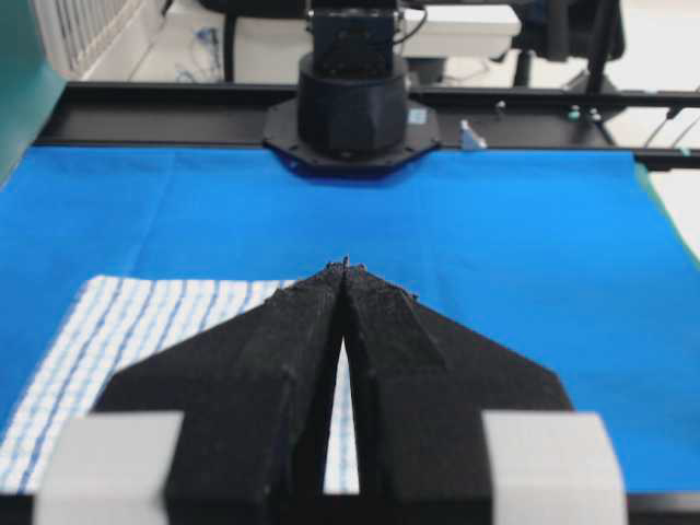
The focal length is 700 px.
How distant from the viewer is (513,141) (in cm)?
75.5

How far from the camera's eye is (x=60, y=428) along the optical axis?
0.320 feet

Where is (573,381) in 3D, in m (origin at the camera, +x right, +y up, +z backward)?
(0.038, -0.020, -0.111)

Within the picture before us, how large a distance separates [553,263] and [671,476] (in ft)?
1.741

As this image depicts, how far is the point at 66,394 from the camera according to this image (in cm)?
9.8

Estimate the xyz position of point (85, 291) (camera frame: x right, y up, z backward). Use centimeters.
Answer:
(-20.9, -2.8, -57.6)

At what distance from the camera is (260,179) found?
70.9cm

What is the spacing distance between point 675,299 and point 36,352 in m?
0.556

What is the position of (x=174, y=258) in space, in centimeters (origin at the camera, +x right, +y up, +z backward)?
(-14.4, -0.1, -61.3)

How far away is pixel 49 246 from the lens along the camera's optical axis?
62.5cm

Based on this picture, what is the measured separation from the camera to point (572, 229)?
633 mm

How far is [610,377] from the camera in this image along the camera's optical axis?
0.321 ft

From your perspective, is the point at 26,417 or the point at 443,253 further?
the point at 443,253

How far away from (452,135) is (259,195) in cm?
23.1

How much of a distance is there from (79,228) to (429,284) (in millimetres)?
328

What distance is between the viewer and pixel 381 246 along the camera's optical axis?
62.0 centimetres

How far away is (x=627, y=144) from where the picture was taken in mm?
751

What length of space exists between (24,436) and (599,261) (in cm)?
57.4

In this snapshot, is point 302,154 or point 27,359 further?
point 302,154

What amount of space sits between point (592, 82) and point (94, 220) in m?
0.577

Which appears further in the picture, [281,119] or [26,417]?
[281,119]
